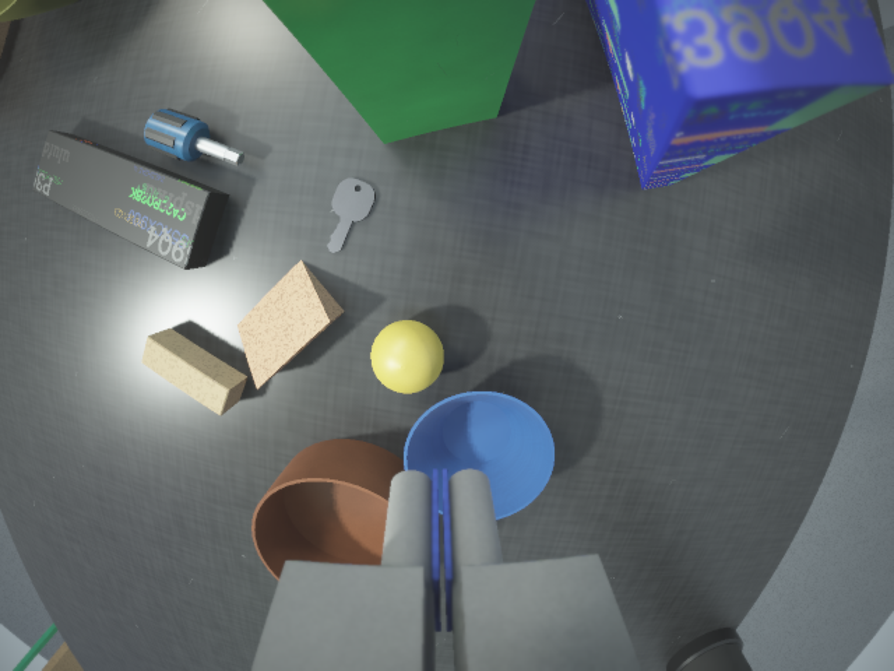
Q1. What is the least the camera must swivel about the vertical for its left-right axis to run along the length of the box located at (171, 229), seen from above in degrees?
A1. 24°.

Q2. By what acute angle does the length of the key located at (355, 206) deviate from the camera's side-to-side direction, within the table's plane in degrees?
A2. 66°.

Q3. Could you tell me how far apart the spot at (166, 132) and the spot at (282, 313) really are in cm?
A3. 13.6 cm.

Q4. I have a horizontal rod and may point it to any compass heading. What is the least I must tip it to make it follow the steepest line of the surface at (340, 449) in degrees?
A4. 88°.

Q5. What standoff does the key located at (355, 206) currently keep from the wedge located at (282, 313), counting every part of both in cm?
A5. 1.7 cm.

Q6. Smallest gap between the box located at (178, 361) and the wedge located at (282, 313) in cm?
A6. 1.8 cm.

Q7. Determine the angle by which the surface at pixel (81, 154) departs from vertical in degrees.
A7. 90°.

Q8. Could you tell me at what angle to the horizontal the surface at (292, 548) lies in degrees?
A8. 88°.

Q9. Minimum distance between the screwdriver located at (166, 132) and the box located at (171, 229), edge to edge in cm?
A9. 1.0 cm.

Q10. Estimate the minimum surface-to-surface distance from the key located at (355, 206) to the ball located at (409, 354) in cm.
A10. 5.3 cm.

